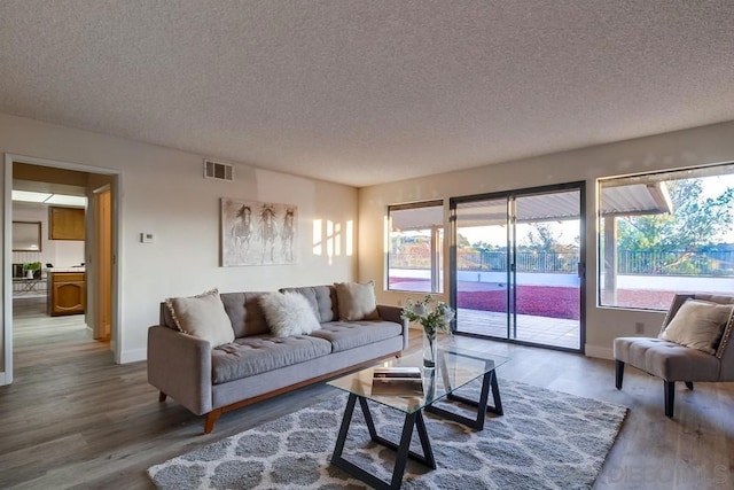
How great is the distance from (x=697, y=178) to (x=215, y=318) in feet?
16.2

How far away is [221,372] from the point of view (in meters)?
2.53

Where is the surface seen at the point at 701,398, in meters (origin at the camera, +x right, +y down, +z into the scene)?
(2.76, 1.27, 3.09)

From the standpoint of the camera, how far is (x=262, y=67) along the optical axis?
8.42 feet

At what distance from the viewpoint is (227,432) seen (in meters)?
2.51

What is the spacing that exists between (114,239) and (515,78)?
14.2 feet

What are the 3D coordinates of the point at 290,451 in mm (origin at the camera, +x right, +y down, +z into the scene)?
(-457, 1236, 2240)

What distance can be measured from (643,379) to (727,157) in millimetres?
2297

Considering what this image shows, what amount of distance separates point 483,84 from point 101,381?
4.23 m

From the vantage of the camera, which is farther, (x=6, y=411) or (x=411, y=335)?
(x=411, y=335)

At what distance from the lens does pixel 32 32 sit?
7.11 feet

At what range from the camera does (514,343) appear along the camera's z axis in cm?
500

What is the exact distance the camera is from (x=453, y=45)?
2.28 m

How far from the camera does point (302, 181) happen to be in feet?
19.7

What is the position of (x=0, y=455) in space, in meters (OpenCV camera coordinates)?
(-2.17, 1.24, 2.21)

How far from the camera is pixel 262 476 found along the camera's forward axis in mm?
1987

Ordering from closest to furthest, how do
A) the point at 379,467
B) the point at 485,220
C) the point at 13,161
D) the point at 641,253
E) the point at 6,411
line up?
the point at 379,467 → the point at 6,411 → the point at 13,161 → the point at 641,253 → the point at 485,220

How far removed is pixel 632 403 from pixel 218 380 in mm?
3163

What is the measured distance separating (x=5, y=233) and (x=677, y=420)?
5.81 m

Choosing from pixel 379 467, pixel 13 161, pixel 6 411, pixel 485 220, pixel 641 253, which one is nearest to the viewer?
pixel 379 467

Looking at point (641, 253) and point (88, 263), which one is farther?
point (88, 263)

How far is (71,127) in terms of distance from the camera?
3812mm

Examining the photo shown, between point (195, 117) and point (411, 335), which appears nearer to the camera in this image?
point (195, 117)
